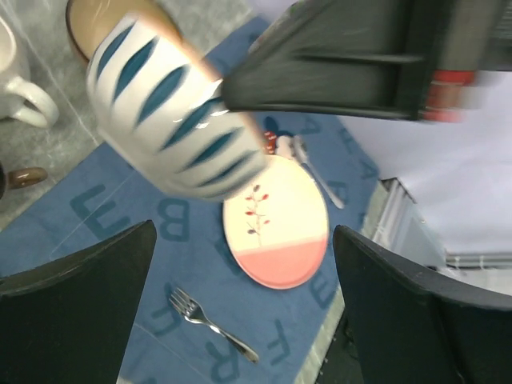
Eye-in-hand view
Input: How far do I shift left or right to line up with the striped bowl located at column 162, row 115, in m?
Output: Should be 0.034 metres left.
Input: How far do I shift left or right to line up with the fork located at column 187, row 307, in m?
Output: Should be 0.079 metres left.
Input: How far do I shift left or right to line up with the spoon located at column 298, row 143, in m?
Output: Should be 0.077 metres right.
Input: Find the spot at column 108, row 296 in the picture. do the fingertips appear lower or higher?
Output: The fingertips are higher in the picture.
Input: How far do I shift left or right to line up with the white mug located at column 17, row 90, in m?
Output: Should be 0.204 metres left.
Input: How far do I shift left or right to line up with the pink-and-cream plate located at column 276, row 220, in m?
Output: Should be 0.037 metres right.
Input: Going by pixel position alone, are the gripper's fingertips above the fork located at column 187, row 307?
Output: Yes.
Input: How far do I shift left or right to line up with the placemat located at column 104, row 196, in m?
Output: Should be 0.170 metres left.
